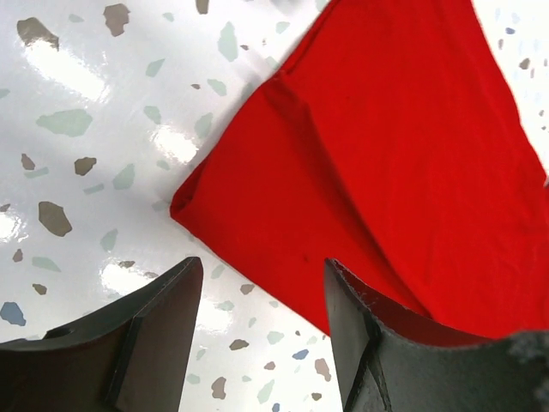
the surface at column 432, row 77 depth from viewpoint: 11.8 inches.
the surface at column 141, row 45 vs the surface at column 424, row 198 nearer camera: The surface at column 141, row 45.
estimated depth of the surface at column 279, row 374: 10.8 inches.
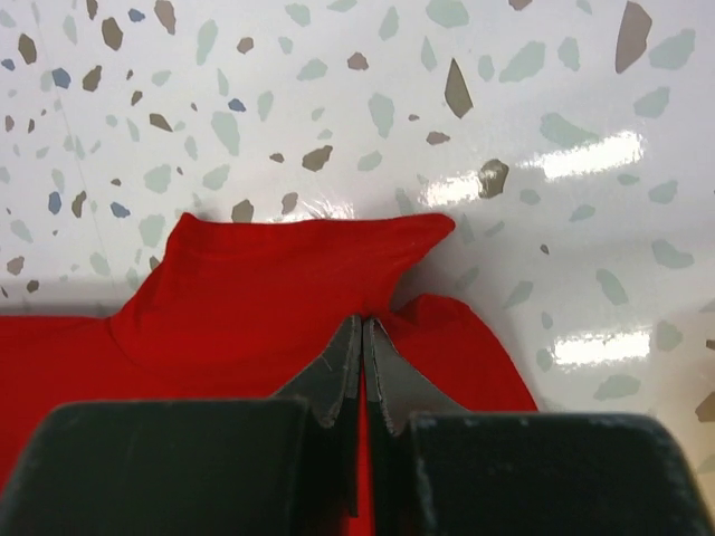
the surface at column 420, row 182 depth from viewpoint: 8.7 inches.
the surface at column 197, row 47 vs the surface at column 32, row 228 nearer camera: The surface at column 197, row 47.
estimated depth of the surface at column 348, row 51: 8.7 inches.
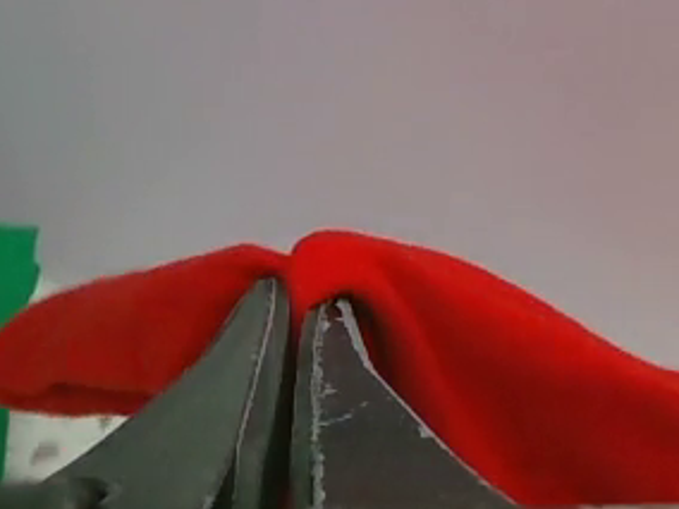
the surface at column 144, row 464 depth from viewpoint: 3.2 inches.
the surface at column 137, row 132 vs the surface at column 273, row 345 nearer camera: The surface at column 273, row 345.
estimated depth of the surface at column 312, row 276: 5.7 inches.
